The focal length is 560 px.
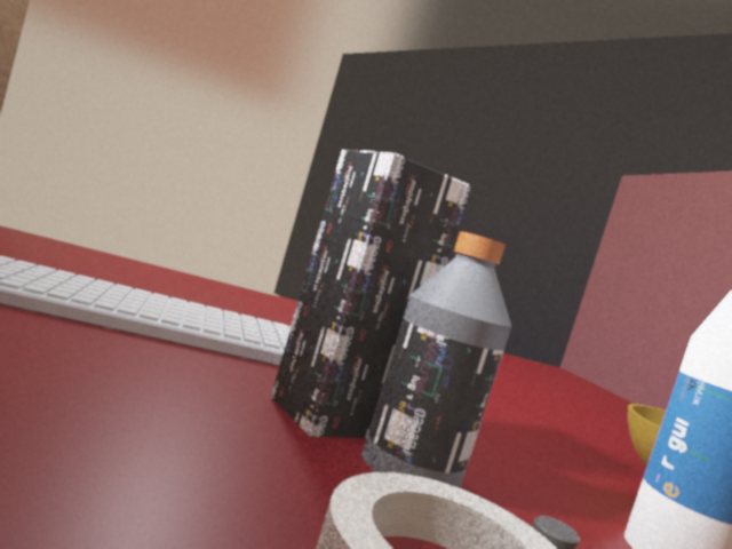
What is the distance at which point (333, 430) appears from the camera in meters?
0.386

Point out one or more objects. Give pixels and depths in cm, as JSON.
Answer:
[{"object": "box", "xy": [363, 287], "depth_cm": 37.4}, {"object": "bottle", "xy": [442, 368], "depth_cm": 33.6}, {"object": "keyboard", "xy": [138, 312], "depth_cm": 51.3}]

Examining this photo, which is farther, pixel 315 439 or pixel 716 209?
pixel 716 209

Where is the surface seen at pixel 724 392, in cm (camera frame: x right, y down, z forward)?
(21.0, 6.9, 32.8)

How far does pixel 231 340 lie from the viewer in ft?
1.687

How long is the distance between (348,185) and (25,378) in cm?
23.9

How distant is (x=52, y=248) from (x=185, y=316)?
36.6 cm

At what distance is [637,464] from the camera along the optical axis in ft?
1.836

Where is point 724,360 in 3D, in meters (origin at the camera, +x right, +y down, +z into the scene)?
(0.212, 0.051, 0.330)

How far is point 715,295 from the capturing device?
2163mm

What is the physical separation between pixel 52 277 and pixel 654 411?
2.018 feet

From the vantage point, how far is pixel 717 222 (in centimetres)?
223.9

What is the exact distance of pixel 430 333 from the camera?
34.0cm

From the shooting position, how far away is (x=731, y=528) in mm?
326

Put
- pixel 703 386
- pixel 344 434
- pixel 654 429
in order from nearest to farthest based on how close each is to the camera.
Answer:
pixel 703 386, pixel 344 434, pixel 654 429

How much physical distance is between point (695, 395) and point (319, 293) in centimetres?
25.0

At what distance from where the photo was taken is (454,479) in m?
0.349

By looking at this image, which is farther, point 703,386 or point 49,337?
point 49,337
